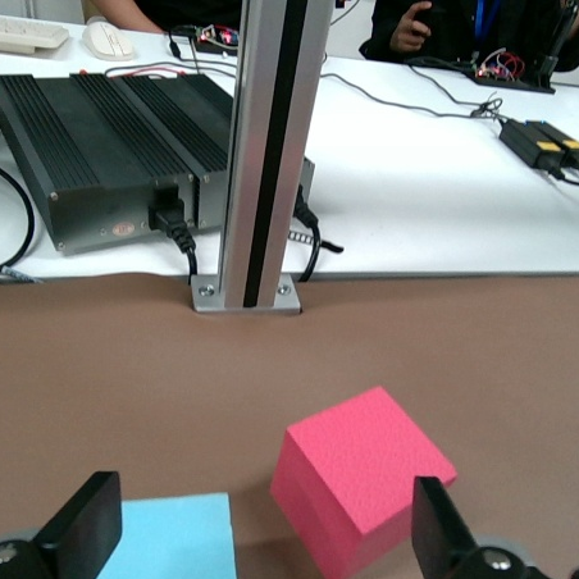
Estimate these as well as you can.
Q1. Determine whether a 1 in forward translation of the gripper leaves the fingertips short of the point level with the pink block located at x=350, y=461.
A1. Yes

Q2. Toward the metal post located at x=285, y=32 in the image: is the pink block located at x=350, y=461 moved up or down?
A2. up

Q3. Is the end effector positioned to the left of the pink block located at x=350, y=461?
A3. Yes

